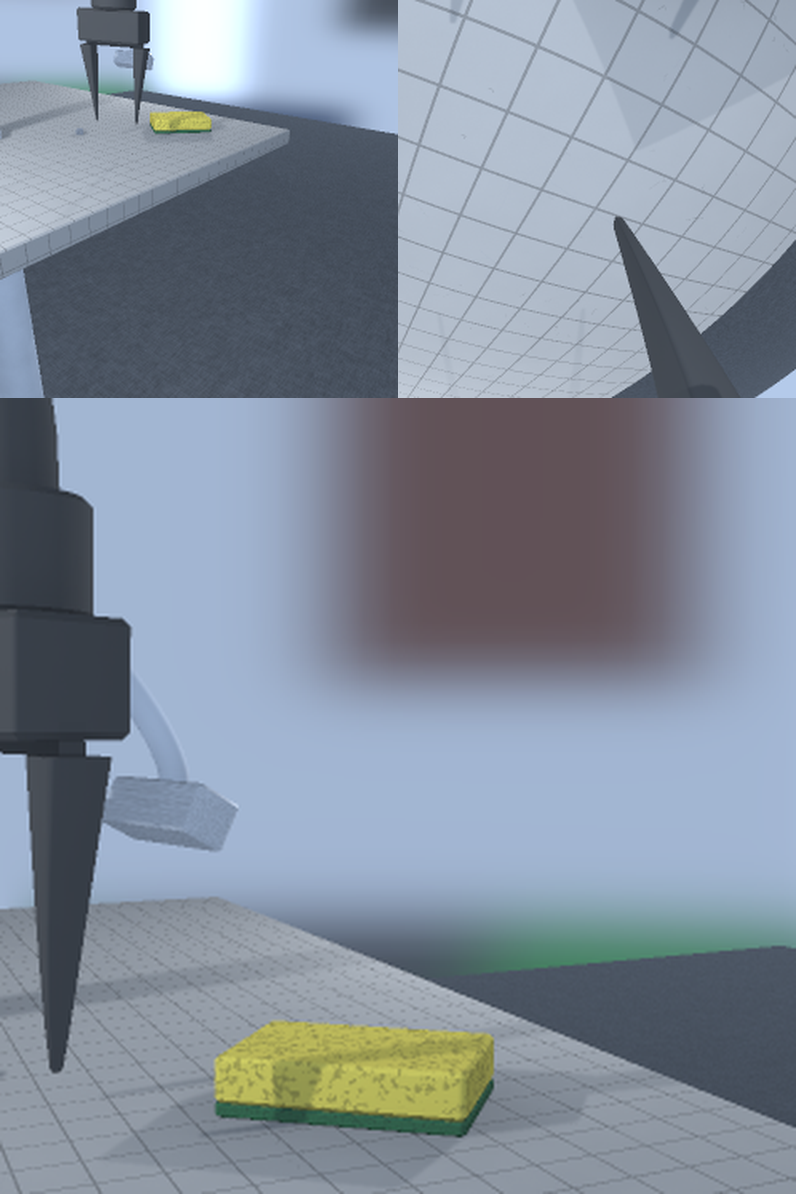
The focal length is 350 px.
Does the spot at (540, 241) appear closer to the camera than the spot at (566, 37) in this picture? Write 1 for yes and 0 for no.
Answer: 0
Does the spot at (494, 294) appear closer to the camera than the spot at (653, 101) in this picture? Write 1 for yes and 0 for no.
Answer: 0
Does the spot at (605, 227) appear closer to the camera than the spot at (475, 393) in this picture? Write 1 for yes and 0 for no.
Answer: 1
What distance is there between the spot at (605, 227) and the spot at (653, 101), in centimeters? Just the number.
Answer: 6
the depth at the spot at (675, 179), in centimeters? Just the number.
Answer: 16
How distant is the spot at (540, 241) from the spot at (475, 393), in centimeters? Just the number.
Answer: 20
